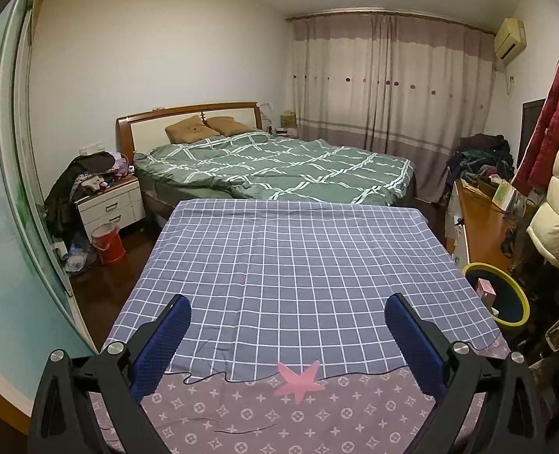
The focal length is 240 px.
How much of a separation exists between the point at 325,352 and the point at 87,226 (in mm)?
1953

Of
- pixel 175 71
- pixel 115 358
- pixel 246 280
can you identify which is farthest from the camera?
pixel 175 71

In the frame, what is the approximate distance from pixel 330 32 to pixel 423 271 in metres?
3.593

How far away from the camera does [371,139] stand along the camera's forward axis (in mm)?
2860

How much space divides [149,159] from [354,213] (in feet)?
6.284

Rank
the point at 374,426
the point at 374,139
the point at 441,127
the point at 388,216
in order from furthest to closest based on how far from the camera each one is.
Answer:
the point at 374,139 → the point at 441,127 → the point at 388,216 → the point at 374,426

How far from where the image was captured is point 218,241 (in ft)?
1.562

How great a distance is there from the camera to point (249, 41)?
8.142ft

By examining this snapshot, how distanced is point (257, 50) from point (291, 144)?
1.694 m

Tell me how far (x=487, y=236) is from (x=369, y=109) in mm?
2461

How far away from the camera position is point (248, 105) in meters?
2.871

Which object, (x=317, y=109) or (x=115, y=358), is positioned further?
(x=317, y=109)

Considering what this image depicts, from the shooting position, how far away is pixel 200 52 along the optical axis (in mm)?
2067

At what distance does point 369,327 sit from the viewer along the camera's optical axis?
0.955 ft

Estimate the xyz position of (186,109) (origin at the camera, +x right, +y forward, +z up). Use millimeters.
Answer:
(-998, 2211, 1262)

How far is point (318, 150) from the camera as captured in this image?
210.6 cm

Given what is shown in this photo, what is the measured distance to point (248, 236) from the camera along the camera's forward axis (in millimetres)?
497

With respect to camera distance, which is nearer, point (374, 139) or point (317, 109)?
point (374, 139)

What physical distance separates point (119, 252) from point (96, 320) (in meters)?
0.605

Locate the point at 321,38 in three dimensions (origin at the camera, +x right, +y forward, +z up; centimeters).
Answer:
(59.3, 262.4, 273.7)

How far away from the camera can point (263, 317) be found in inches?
12.25

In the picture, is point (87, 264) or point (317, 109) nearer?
point (87, 264)

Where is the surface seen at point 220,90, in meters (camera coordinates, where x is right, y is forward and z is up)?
(-0.725, 2.506, 1.659)
